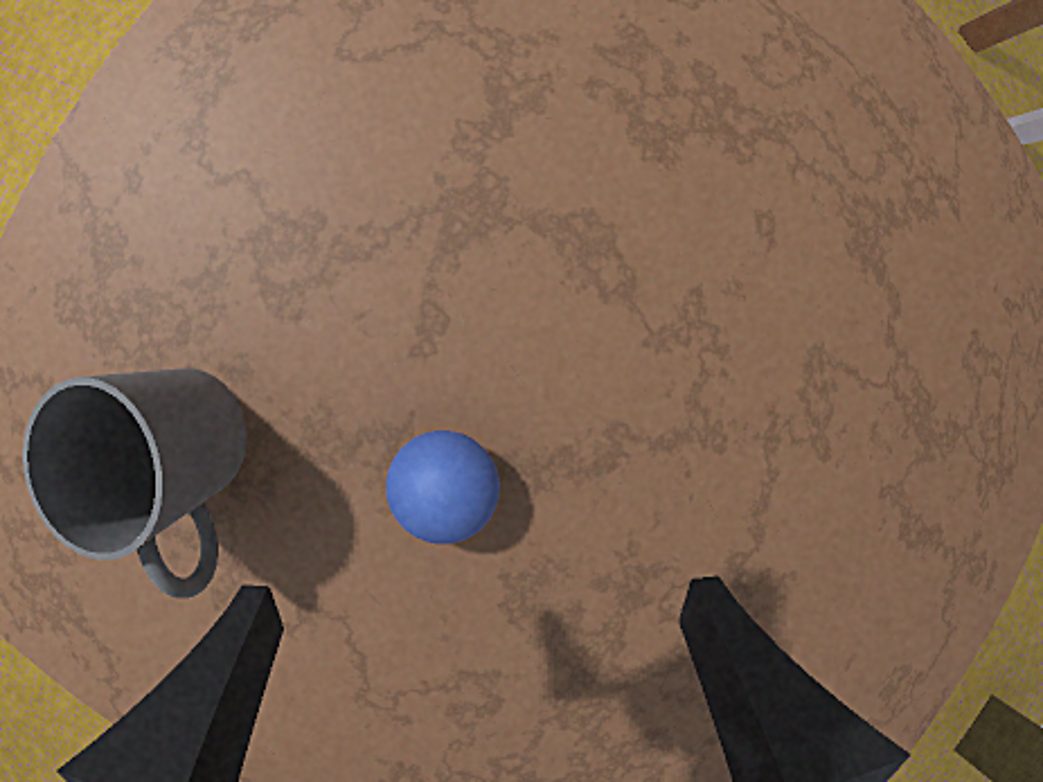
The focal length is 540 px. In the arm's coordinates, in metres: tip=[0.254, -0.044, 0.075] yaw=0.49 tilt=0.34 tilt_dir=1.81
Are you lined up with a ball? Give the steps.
Ball: pixel (442, 487)
Spot straight below the gripper: (455, 490)
Offset right in the picture ≈ -0.006 m
Offset up in the picture ≈ 0.002 m
Picture right, in the arm's axes = (cos(yaw), sin(yaw)) = (cos(0.49), sin(0.49)) = (0.882, 0.471)
Picture up, in the arm's axes = (-sin(yaw), cos(yaw)) = (-0.471, 0.882)
Move = offset right * picture right + offset up * picture up = -0.006 * (0.882, 0.471) + 0.002 * (-0.471, 0.882) = (-0.006, -0.001) m
Target = tip + move = (0.254, -0.044) + (-0.006, -0.001) = (0.248, -0.045) m
Length of the move = sqrt((-0.006)^2 + (-0.001)^2) = 0.006 m
Lined up (within 0.02 m)? 0.006 < 0.02, so yes
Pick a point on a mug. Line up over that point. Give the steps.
Mug: pixel (116, 472)
Spot straight below the gripper: (455, 490)
Offset right in the picture ≈ -0.184 m
Offset up in the picture ≈ 0.008 m
Picture right, in the arm's axes = (cos(yaw), sin(yaw)) = (cos(0.49), sin(0.49)) = (0.882, 0.471)
Picture up, in the arm's axes = (-sin(yaw), cos(yaw)) = (-0.471, 0.882)
Move = offset right * picture right + offset up * picture up = -0.184 * (0.882, 0.471) + 0.008 * (-0.471, 0.882) = (-0.166, -0.080) m
Target = tip + move = (0.254, -0.044) + (-0.166, -0.080) = (0.088, -0.124) m
Length of the move = sqrt((-0.166)^2 + (-0.080)^2) = 0.184 m
Lined up to begin with (within 0.02 m)? 0.184 >= 0.02, so no
